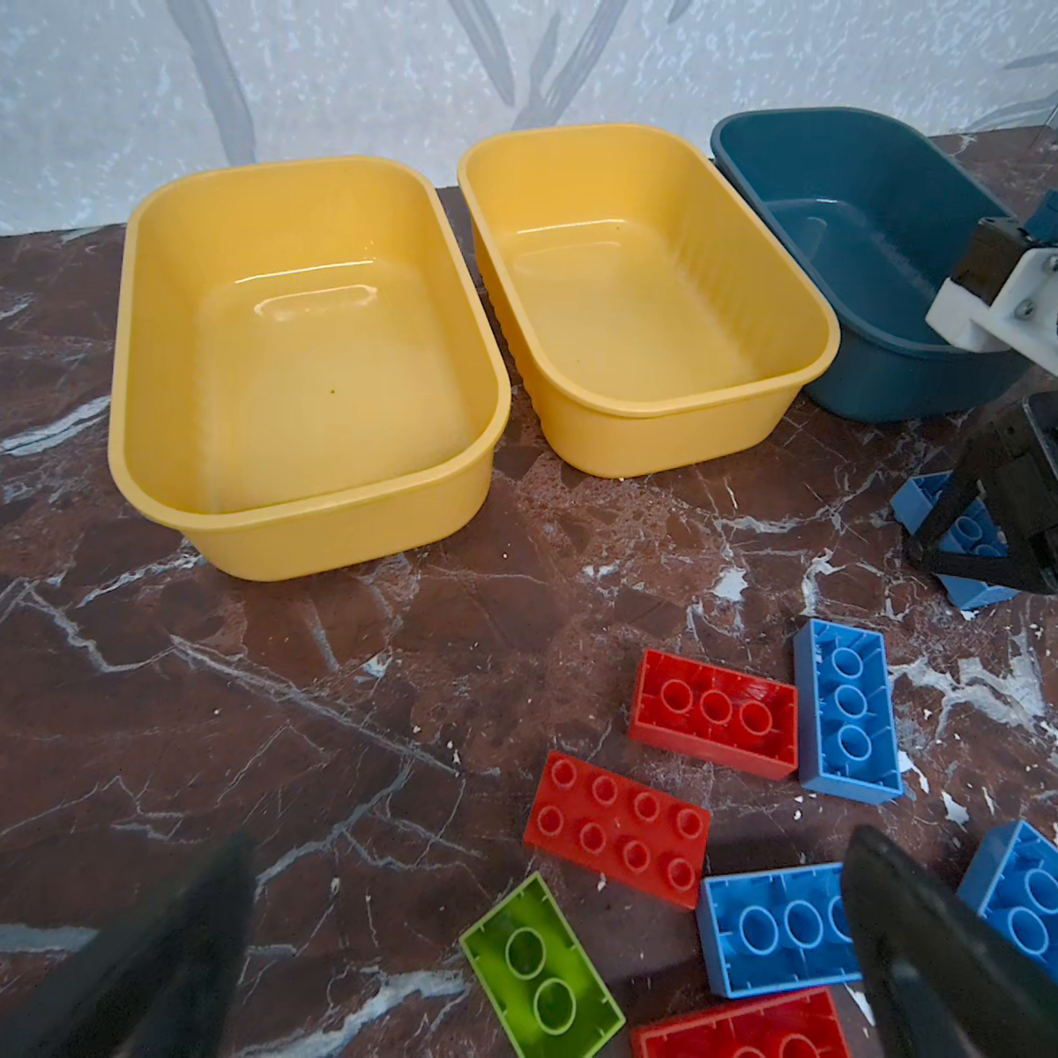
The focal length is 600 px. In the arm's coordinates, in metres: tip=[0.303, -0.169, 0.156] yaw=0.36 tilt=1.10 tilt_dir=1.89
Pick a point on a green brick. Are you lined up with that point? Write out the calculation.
Green brick: at (523, 949)
Going straight down, the gripper lands at: (514, 936)
Error right in the picture ≈ 0.003 m
Error up in the picture ≈ -0.003 m
Picture right, in the arm's axes = (cos(yaw), sin(yaw)) = (cos(0.36), sin(0.36)) = (0.936, 0.352)
Picture up, in the arm's axes = (-sin(yaw), cos(yaw)) = (-0.352, 0.936)
Move = error right · picture right + error up · picture up = 0.003 · (0.936, 0.352) + (-0.003) · (-0.352, 0.936) = (0.004, -0.002) m
New position = tip + move = (0.303, -0.169) + (0.004, -0.002) = (0.307, -0.171) m
Distance to move = √(0.004² + (-0.002)²) = 0.004 m
Lined up (within 0.02 m)? 0.004 < 0.02, so yes
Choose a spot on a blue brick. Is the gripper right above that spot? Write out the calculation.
Blue brick: at (845, 751)
Going straight down, the gripper lands at: (514, 936)
Error right in the picture ≈ 0.131 m
Error up in the picture ≈ 0.058 m
Picture right, in the arm's axes = (cos(yaw), sin(yaw)) = (cos(0.36), sin(0.36)) = (0.936, 0.352)
Picture up, in the arm's axes = (-sin(yaw), cos(yaw)) = (-0.352, 0.936)
Move = error right · picture right + error up · picture up = 0.131 · (0.936, 0.352) + 0.058 · (-0.352, 0.936) = (0.102, 0.100) m
New position = tip + move = (0.303, -0.169) + (0.102, 0.100) = (0.405, -0.069) m
Distance to move = √(0.102² + 0.100²) = 0.143 m
Lined up (within 0.02 m)? 0.143 ≥ 0.02, so no
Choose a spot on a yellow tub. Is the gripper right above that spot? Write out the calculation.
Yellow tub: at (311, 380)
Going straight down, the gripper lands at: (514, 936)
Error right in the picture ≈ -0.122 m
Error up in the picture ≈ 0.255 m
Picture right, in the arm's axes = (cos(yaw), sin(yaw)) = (cos(0.36), sin(0.36)) = (0.936, 0.352)
Picture up, in the arm's axes = (-sin(yaw), cos(yaw)) = (-0.352, 0.936)
Move = error right · picture right + error up · picture up = -0.122 · (0.936, 0.352) + 0.255 · (-0.352, 0.936) = (-0.204, 0.196) m
New position = tip + move = (0.303, -0.169) + (-0.204, 0.196) = (0.099, 0.027) m
Distance to move = √((-0.204)² + 0.196²) = 0.283 m
Lined up (within 0.02 m)? 0.283 ≥ 0.02, so no
